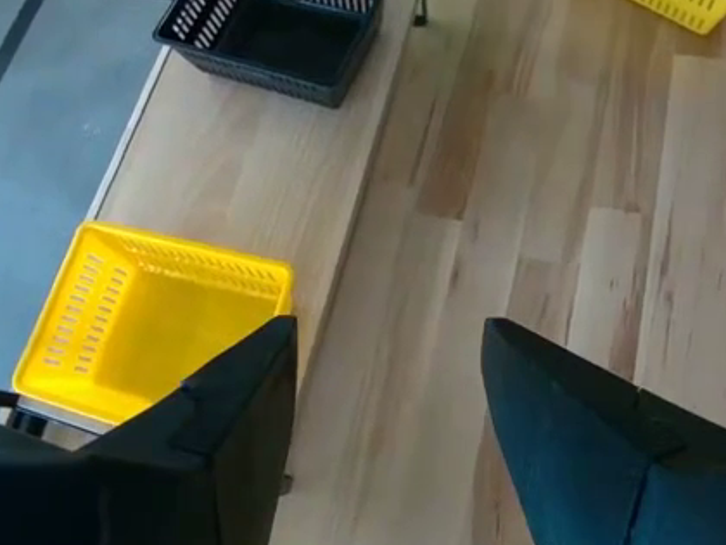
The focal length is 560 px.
I need to know whether the yellow basket located at x=149, y=319 is less than 5.8 inches from the hand's fingertips. -> No.
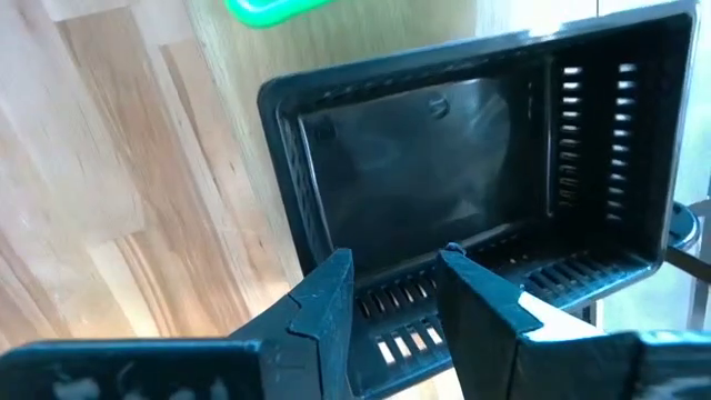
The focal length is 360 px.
I need to know whether the black basket located at x=443, y=156 is less than 10 inches from the hand's fingertips. -> Yes.
